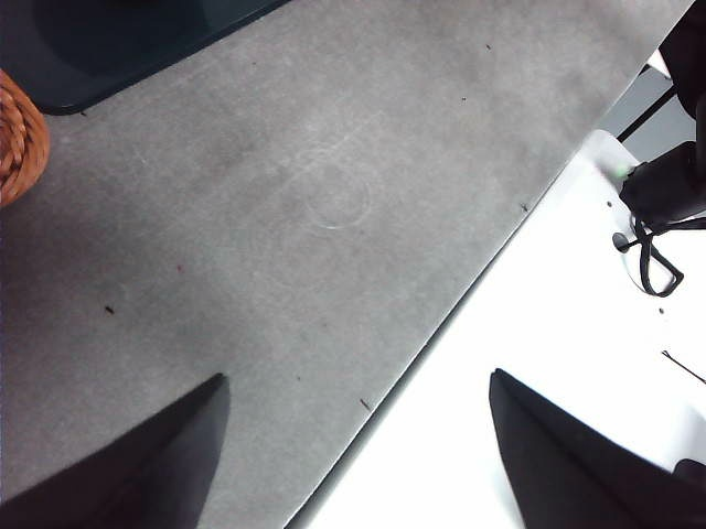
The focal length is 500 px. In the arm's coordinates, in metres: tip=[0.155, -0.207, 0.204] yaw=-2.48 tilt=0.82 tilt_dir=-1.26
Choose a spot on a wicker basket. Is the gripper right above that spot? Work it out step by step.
Wicker basket: pixel (23, 127)
Going straight down, the gripper lands at: (249, 439)
Offset right in the picture ~ -0.123 m
Offset up in the picture ~ 0.125 m
Picture right, in the arm's axes = (cos(yaw), sin(yaw)) = (cos(-2.48), sin(-2.48)) = (-0.789, -0.614)
Picture up, in the arm's axes = (-sin(yaw), cos(yaw)) = (0.614, -0.789)
Move = offset right * picture right + offset up * picture up = -0.123 * (-0.789, -0.614) + 0.125 * (0.614, -0.789) = (0.174, -0.023) m
New position = tip + move = (0.155, -0.207) + (0.174, -0.023) = (0.329, -0.230) m
Length of the move = sqrt(0.174**2 + (-0.023)**2) = 0.176 m
Lined up (within 0.02 m)? 0.176 >= 0.02, so no
